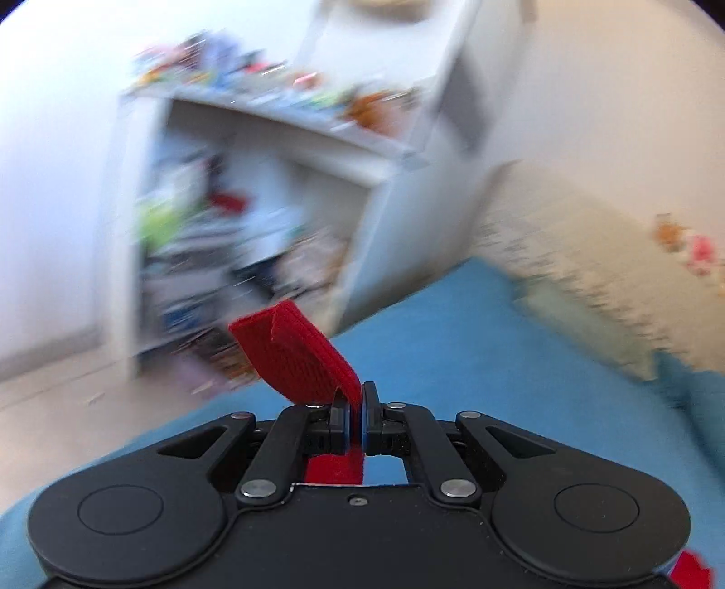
> Roughly how far is the spot at pixel x=427, y=40 from the spot at pixel x=640, y=311 in the actual scene, in feet? Number only.
4.8
> Depth estimate for the spot at pixel x=519, y=87, please. (Unit: feet) Number only.
4.1
> What's the distance from my viewpoint to the spot at pixel x=540, y=153, in feet? Number only.
4.3
> camera to the spot at pixel x=640, y=311 distance pls
(Unit: feet) Number only.
3.9
> depth from camera for the spot at pixel x=427, y=40
(Unit: feet) Number only.
2.2
> is the spot at pixel x=594, y=171 nearer to camera compared to the spot at pixel x=449, y=44
Return a boolean.
False
